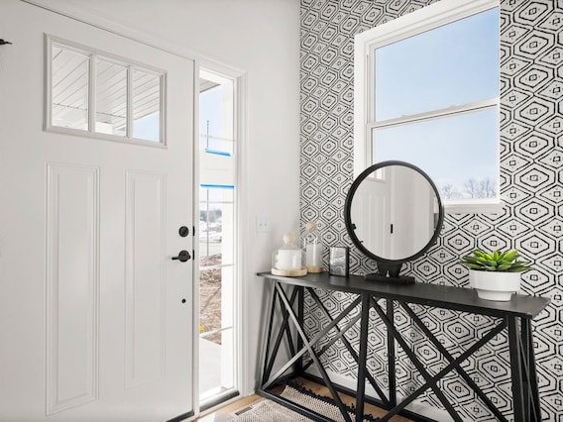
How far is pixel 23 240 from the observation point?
1.53m

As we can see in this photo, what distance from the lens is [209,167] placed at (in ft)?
7.32

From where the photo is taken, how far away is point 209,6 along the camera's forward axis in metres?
2.17

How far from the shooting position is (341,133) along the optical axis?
251cm

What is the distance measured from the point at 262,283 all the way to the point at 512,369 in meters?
1.45

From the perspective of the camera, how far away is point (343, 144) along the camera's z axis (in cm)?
250

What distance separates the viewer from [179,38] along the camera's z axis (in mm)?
2042

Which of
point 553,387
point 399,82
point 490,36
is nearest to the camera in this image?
point 553,387

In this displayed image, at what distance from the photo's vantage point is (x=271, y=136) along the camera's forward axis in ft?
8.40

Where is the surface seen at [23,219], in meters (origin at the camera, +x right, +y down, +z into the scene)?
(-1.03, 0.03, 1.53)

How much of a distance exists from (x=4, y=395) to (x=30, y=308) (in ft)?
1.09

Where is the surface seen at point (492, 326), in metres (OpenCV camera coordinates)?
(1.03, 0.56, 1.87)

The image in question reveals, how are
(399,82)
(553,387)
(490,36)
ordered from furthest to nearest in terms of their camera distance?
(399,82) → (490,36) → (553,387)

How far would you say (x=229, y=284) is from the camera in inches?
93.6

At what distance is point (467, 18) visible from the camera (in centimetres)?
212

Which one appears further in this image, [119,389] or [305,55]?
[305,55]

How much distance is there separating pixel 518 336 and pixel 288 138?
179 centimetres

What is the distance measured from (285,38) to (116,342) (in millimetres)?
2189

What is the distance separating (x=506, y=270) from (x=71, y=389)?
6.34ft

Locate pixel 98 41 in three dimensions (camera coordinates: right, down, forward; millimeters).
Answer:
(-839, -780, 1749)

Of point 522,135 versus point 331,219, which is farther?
point 331,219

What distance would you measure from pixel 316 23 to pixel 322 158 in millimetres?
962

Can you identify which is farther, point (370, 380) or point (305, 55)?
point (305, 55)
